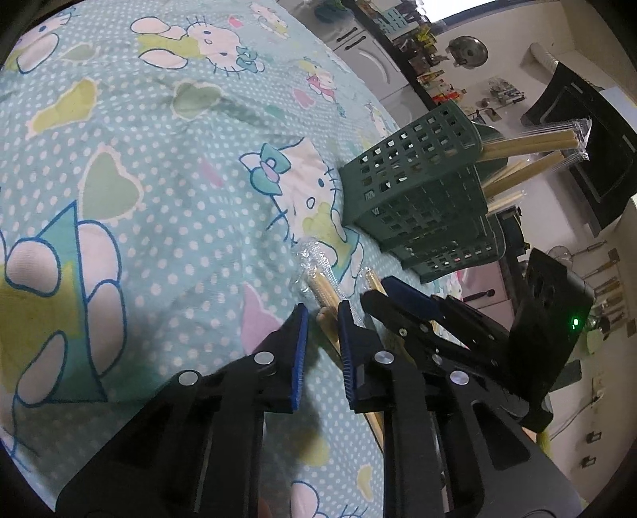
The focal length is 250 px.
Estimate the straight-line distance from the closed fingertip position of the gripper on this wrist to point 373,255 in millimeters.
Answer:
95

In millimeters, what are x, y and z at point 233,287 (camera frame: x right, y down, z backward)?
(-35, 14, -96)

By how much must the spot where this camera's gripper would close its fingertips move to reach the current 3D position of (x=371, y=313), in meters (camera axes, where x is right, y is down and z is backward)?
(0.038, 0.007, -0.038)

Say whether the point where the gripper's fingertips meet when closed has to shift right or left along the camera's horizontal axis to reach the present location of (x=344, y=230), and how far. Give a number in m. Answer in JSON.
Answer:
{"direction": "right", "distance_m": 0.020}

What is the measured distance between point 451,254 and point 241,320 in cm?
22.8

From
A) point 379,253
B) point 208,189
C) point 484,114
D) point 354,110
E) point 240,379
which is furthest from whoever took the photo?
point 484,114

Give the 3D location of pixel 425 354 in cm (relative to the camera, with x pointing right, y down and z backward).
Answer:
(6.6, 6.2, -13.2)

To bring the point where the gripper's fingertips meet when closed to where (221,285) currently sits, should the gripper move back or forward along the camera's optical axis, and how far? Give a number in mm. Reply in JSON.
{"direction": "back", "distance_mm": 38}

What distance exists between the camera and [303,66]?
24.8cm

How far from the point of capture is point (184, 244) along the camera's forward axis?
85mm

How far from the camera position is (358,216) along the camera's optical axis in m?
0.183

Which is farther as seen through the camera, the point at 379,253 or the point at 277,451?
the point at 379,253

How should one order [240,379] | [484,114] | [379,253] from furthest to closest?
1. [484,114]
2. [379,253]
3. [240,379]

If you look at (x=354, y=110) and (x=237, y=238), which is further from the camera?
(x=354, y=110)

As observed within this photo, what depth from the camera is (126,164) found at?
7.1 centimetres

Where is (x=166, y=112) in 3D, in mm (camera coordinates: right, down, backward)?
(-76, -71, -90)

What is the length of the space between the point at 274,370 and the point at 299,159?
0.463 feet

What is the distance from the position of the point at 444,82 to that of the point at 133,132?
1999 mm

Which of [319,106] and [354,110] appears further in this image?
[354,110]

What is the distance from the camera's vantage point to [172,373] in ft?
0.214

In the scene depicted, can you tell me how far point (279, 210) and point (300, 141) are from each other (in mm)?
76

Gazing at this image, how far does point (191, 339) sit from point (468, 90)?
2279 mm

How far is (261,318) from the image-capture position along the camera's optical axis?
102mm

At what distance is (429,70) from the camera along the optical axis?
4.239 feet

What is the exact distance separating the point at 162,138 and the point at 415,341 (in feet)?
0.596

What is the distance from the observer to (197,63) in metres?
0.114

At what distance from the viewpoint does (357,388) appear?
0.063m
